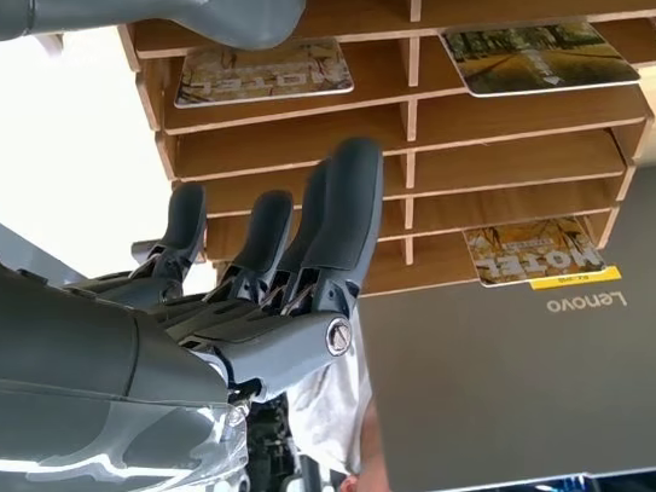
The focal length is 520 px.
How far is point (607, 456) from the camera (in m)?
0.325
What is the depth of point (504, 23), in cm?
17.6
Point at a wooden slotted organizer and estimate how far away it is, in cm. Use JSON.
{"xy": [499, 160], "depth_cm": 22.9}
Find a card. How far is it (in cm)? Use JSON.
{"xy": [556, 57], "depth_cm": 16.4}
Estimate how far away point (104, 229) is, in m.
0.470
